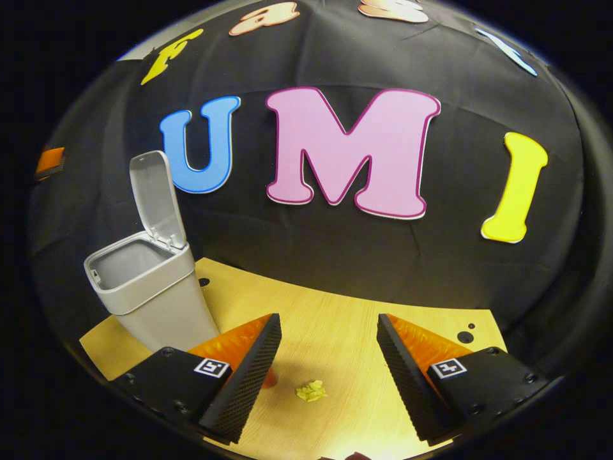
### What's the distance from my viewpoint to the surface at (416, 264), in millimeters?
Roughly 443 mm from the viewpoint.

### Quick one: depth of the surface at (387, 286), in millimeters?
510 mm.

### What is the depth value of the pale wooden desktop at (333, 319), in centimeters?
Estimated at 48.3 cm.

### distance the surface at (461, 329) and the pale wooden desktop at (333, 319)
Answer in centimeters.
approx 38.2 cm

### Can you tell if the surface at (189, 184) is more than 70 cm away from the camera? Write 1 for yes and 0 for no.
0

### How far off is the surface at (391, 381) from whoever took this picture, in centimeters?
Roughly 28.3 cm from the viewpoint.

